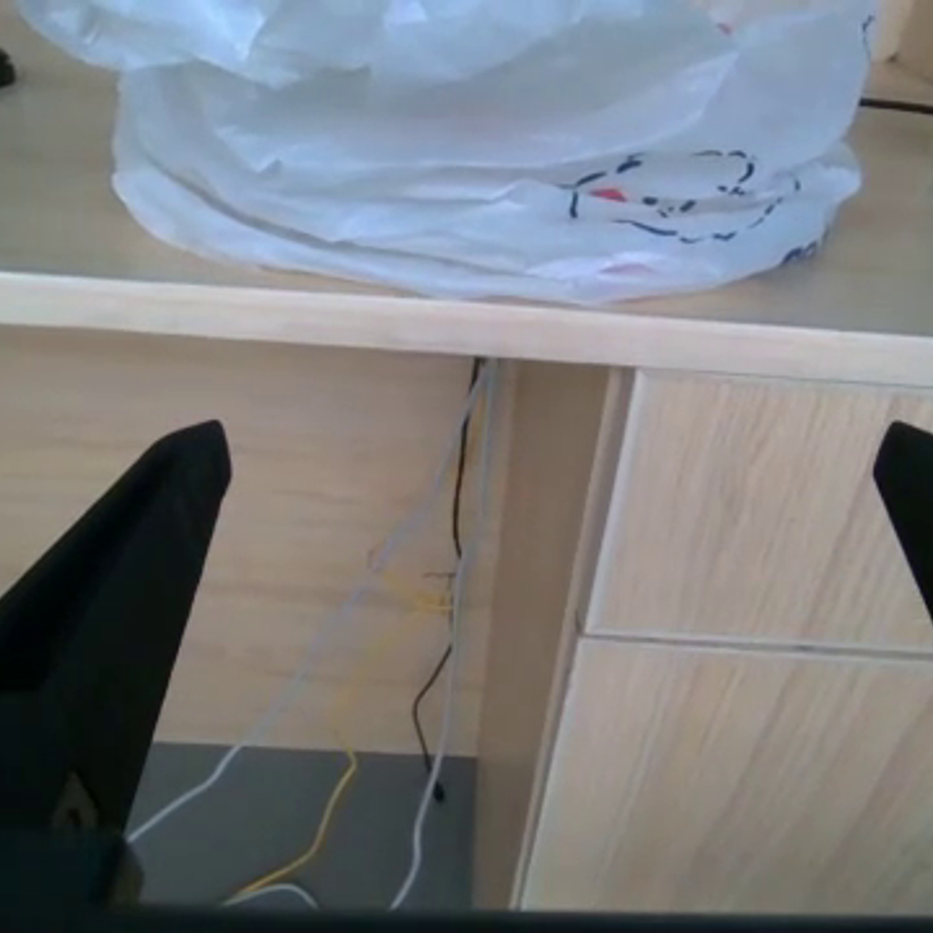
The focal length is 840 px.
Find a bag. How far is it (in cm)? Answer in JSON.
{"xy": [475, 117], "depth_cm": 23.0}
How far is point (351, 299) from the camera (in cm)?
27.1
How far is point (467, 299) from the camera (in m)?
0.27
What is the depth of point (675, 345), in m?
0.28
